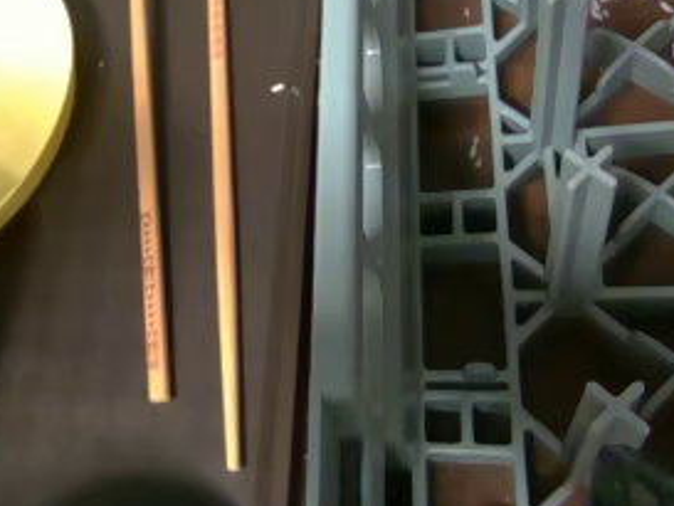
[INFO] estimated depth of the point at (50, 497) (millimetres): 272
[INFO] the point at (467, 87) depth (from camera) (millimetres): 298
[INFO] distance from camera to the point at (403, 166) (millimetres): 253
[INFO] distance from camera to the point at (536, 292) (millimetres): 261
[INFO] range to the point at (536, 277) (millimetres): 264
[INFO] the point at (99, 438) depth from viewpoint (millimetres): 278
